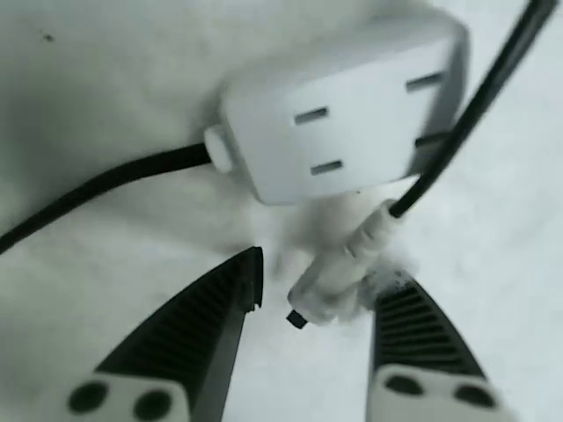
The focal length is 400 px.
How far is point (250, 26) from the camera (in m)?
0.09
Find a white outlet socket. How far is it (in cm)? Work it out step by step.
Position in the image: (351, 115)
Endpoints: (208, 151), (466, 75)
Size in the image = √((466 − 208)² + (151 − 75)²) = 269 px
True size ≈ 5.6 cm
Depth = focal length × true size ÷ size in the image = 400 × 5.6 ÷ 269 = 8.3 cm
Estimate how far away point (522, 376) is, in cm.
15.6
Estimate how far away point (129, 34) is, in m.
0.09
